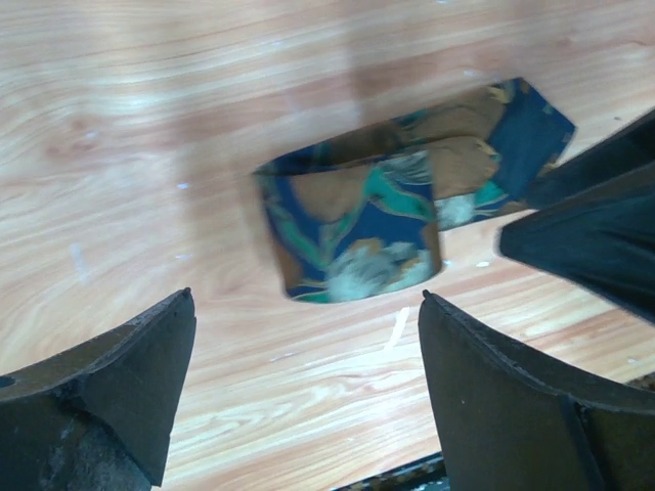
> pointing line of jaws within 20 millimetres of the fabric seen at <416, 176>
No.
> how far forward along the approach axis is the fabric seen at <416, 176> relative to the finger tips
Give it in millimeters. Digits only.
72
